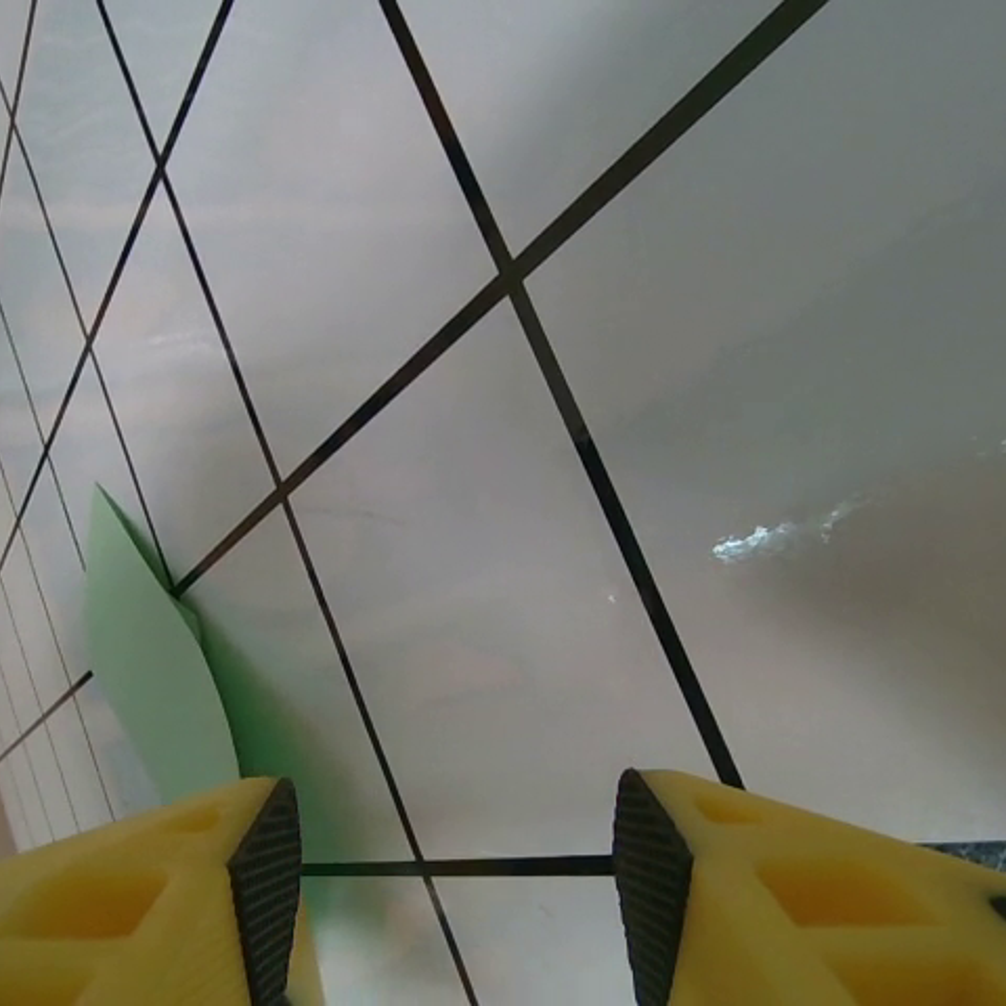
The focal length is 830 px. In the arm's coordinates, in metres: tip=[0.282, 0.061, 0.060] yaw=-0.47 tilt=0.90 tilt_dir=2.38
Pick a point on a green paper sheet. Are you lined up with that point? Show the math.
Green paper sheet: at (149, 661)
Spot straight below the gripper: (714, 686)
Gap right in the image ~ -0.245 m
Gap up in the image ~ -0.075 m, ignoring height (the point only appears above the landing spot because of the viewpoint)
Image right, in the arm's axes = (cos(yaw), sin(yaw)) = (cos(-0.47), sin(-0.47)) = (0.892, -0.453)
Image up, in the arm's axes = (-sin(yaw), cos(yaw)) = (0.453, 0.892)
Move = gap right * image right + gap up * image up = -0.245 * (0.892, -0.453) + (-0.075) * (0.453, 0.892) = (-0.253, 0.044) m
Goal = tip + move = (0.282, 0.061) + (-0.253, 0.044) = (0.029, 0.105) m
Distance to move = sqrt((-0.253)**2 + 0.044**2) = 0.257 m
Lined up (within 0.02 m)? 0.257 >= 0.02, so no
